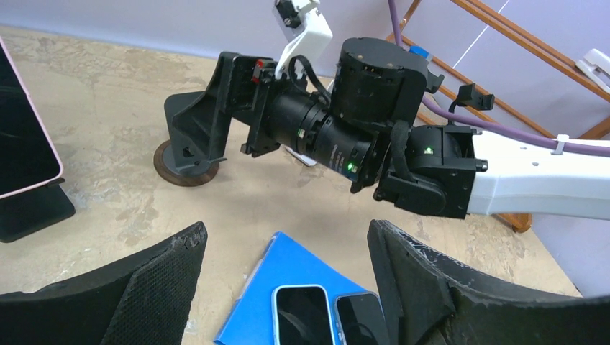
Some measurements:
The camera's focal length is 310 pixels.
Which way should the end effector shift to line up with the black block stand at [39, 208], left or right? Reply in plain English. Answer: For alignment with the black block stand at [39, 208], the direction of travel is left.
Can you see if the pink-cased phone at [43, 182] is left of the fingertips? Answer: Yes
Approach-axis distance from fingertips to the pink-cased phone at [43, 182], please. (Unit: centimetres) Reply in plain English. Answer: Looking down the gripper's axis, the fingertips are behind the pink-cased phone at [43, 182] by 12.4 cm.
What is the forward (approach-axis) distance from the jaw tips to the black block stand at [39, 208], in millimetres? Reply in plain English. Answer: The black block stand at [39, 208] lies ahead of the gripper tips, along the gripper axis, by 128 mm.
